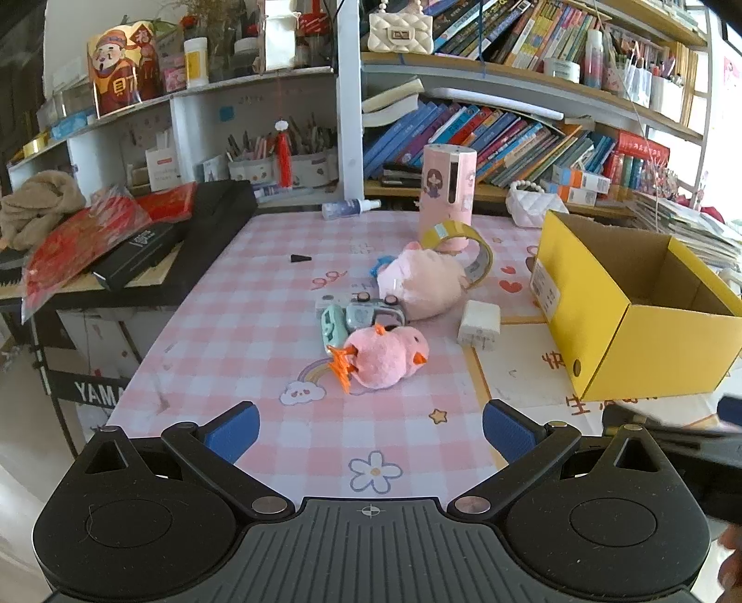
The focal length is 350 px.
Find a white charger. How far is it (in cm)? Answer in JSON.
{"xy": [480, 323], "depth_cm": 35.2}
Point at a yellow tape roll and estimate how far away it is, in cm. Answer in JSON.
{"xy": [464, 251], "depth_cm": 54.7}
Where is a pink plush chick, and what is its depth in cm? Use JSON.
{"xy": [385, 355], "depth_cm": 29.0}
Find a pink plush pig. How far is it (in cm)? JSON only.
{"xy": [425, 285], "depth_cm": 35.5}
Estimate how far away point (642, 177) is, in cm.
64.6
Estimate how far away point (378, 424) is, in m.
0.286
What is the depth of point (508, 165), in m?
0.711
